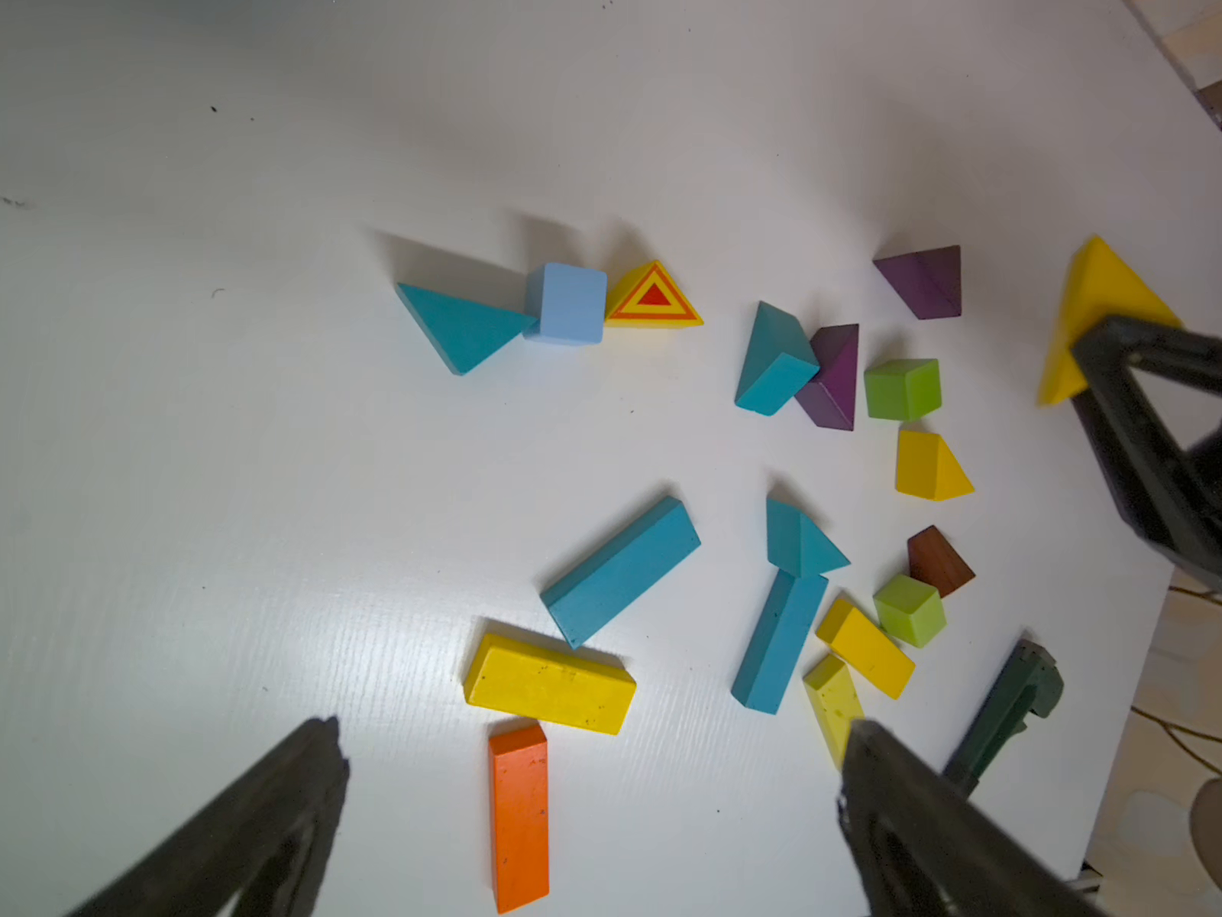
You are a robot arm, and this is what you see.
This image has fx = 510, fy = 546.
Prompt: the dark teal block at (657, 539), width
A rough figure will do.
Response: About 3 centimetres, judging by the image.

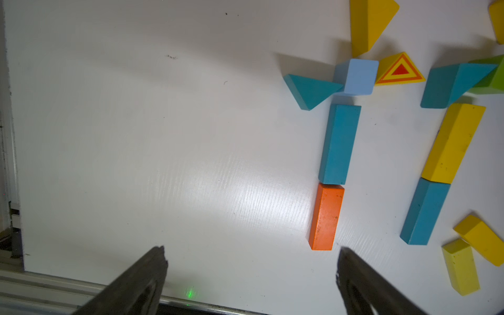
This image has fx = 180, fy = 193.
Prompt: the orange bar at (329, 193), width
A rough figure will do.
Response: About 3 centimetres, judging by the image.

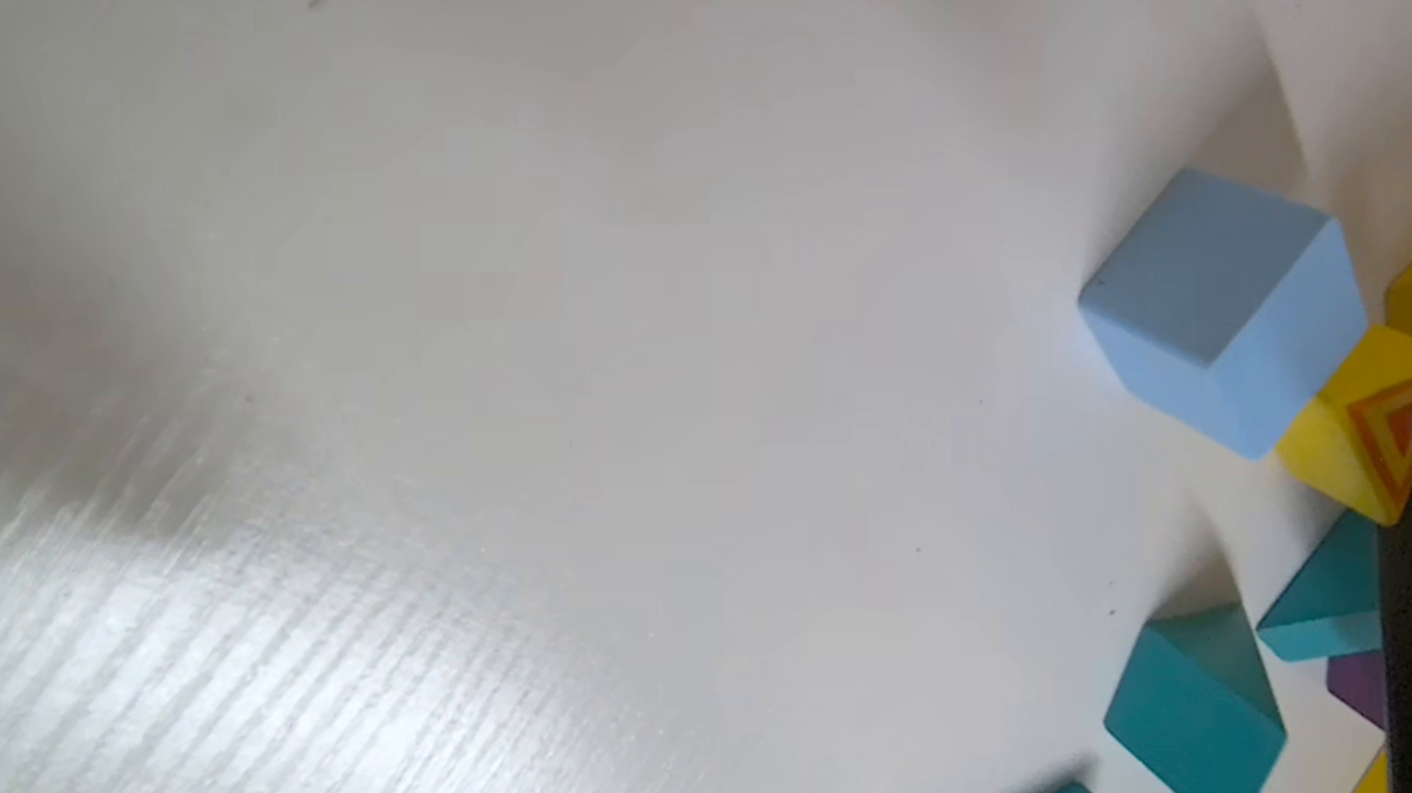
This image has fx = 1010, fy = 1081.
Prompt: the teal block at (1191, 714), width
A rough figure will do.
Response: About 4 centimetres, judging by the image.

